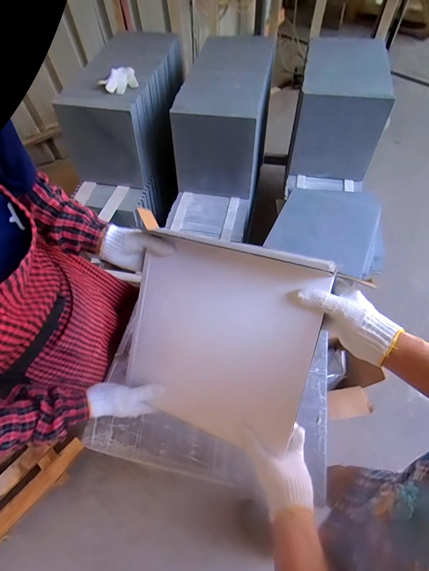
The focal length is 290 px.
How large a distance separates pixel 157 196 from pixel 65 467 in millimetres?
1140

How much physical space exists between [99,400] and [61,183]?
2.423m

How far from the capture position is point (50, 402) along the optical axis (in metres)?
0.448

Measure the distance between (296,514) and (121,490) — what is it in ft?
3.017

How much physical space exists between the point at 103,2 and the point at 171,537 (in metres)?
2.907

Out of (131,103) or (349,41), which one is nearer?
(131,103)

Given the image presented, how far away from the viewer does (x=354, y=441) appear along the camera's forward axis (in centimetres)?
118.1

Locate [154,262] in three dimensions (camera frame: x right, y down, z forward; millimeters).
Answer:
(-104, -40, 500)

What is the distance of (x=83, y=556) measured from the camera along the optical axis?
3.174 ft

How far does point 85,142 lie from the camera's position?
1.202 metres

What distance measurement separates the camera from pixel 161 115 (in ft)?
4.434

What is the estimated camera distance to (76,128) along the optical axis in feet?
3.816

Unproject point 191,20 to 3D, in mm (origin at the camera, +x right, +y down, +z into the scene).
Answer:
(-172, -1962, 2141)

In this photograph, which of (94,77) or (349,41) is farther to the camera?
(349,41)

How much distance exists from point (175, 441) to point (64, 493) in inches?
29.93

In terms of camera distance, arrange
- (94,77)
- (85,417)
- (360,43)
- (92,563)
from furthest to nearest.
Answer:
(360,43) → (94,77) → (92,563) → (85,417)

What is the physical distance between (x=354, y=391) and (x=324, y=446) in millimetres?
249

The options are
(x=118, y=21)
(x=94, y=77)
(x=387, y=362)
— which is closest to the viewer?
(x=387, y=362)

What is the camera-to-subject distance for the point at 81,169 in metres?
1.309

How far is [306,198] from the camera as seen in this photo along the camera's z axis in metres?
1.054

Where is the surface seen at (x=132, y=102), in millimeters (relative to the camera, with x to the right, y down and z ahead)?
(-313, -701, 1106)

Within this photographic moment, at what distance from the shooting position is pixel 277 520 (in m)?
0.380

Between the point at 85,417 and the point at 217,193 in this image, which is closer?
the point at 85,417
